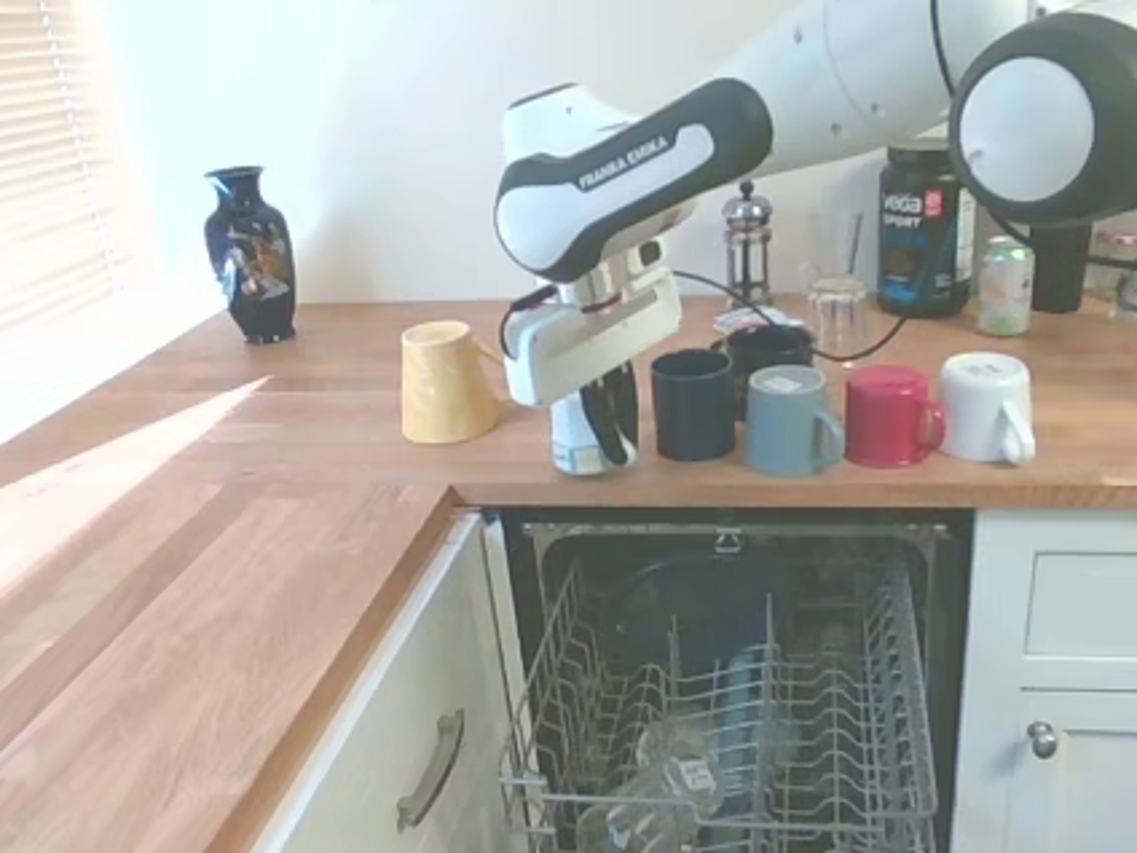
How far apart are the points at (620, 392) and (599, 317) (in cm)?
8.2
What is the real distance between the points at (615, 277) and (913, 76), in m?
0.378
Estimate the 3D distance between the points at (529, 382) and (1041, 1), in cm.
50.6
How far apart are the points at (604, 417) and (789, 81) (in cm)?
42.2
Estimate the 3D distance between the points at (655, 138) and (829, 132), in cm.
11.4
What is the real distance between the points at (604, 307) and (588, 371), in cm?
6.1
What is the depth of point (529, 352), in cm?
92.3
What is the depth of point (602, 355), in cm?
98.4
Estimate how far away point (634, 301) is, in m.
1.006
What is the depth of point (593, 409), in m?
1.013
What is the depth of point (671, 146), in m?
0.701
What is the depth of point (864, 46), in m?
0.624
